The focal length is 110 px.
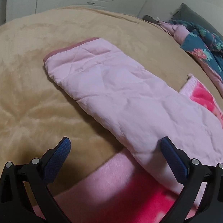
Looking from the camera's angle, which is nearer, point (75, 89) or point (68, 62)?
point (75, 89)

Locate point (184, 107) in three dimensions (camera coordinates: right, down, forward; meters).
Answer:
(0.121, -0.006, 0.156)

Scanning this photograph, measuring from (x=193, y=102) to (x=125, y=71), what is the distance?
0.500ft

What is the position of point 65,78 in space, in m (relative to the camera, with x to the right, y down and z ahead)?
(-0.071, -0.050, 0.151)

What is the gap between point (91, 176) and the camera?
106mm

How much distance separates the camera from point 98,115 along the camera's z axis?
0.128 metres

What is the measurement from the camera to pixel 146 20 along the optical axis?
129.9 centimetres

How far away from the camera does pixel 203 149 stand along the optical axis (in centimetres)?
11.6

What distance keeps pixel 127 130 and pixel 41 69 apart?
7.12 inches

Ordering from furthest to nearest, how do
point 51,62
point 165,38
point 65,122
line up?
1. point 165,38
2. point 51,62
3. point 65,122

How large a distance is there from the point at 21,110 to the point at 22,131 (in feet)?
0.111

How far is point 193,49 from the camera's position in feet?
2.192

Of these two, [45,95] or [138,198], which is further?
[45,95]

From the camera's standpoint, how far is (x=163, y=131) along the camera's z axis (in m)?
0.122

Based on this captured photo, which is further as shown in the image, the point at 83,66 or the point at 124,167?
the point at 83,66

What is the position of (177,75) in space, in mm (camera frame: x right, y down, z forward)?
(237, -126, 327)

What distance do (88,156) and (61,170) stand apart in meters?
0.039

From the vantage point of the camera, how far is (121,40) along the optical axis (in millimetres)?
317

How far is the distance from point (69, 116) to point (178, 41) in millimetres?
1200

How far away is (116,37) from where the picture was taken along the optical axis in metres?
0.316

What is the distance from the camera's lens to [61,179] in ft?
0.321

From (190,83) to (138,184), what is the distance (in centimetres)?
35.3

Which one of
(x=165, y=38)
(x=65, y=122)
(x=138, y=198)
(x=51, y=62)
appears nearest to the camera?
(x=138, y=198)
